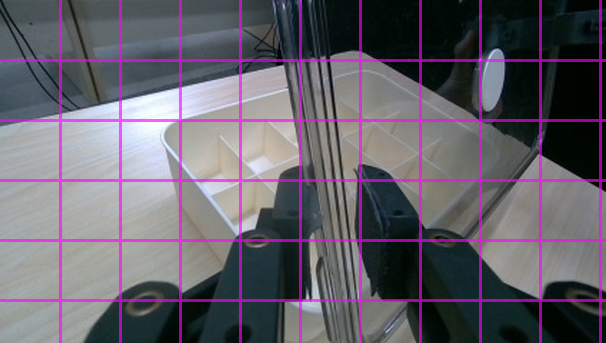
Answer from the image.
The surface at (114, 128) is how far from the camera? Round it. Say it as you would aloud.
thirty-five centimetres
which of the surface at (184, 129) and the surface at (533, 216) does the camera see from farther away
the surface at (533, 216)
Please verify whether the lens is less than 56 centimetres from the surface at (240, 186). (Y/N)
Y
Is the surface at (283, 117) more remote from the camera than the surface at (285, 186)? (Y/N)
Y
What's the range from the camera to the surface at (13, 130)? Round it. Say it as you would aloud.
thirty-two centimetres
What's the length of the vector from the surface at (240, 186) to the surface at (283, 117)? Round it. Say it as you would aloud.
twelve centimetres
